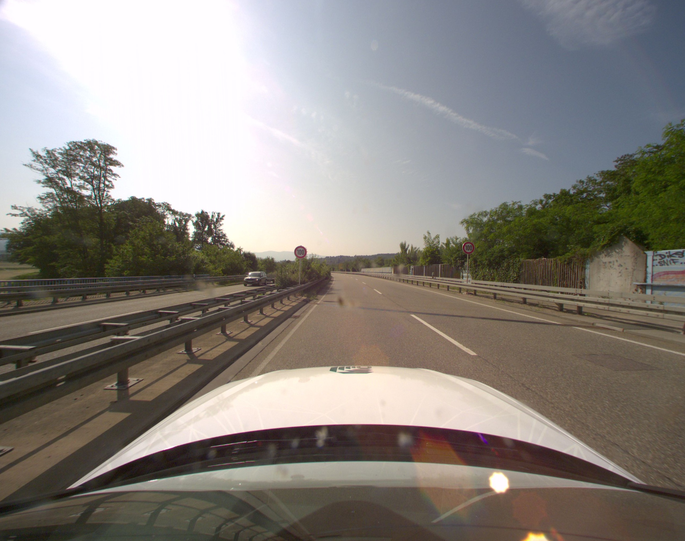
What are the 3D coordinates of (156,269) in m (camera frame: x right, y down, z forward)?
(-16.81, -0.01, 22.61)

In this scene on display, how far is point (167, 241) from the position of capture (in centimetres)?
2647

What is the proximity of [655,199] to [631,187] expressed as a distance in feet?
5.67

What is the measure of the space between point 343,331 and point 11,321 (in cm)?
1184

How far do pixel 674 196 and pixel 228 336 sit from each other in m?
13.9

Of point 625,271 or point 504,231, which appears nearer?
point 625,271

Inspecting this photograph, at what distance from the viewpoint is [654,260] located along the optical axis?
8.57m

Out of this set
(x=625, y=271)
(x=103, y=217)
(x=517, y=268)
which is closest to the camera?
(x=625, y=271)

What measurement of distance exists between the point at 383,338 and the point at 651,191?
12.4 metres

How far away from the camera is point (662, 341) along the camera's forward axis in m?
5.27

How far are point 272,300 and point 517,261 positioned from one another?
14.5 metres

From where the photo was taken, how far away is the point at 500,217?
18.4 meters

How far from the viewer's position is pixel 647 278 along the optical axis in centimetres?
873

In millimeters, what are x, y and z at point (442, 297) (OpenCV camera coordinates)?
(5402, 1560, 14485)

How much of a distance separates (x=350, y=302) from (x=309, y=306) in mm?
2404

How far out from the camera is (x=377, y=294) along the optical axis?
16550 mm

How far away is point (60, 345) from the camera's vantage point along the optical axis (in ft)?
11.5

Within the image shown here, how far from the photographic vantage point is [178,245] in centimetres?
2558

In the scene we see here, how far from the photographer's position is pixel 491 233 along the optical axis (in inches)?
750

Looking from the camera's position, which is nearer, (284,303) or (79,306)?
(284,303)

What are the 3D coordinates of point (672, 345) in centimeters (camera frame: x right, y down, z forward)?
(630, 147, 495)

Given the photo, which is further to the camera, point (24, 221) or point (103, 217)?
point (24, 221)

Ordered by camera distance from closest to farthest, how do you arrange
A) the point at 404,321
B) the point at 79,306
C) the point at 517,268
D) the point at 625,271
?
the point at 404,321 → the point at 625,271 → the point at 79,306 → the point at 517,268
